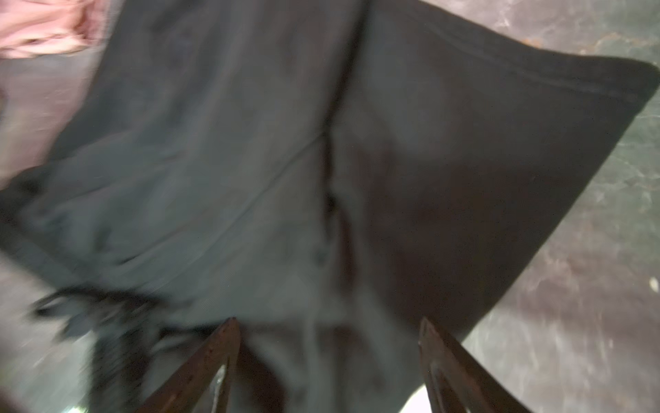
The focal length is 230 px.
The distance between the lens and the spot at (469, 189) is 16.1 cm.
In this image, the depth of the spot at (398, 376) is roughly 16.0 cm.
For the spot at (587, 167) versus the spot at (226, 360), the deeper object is the spot at (587, 167).
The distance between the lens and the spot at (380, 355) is 16.4 cm.
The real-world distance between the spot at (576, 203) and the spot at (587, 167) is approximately 2.2 cm.
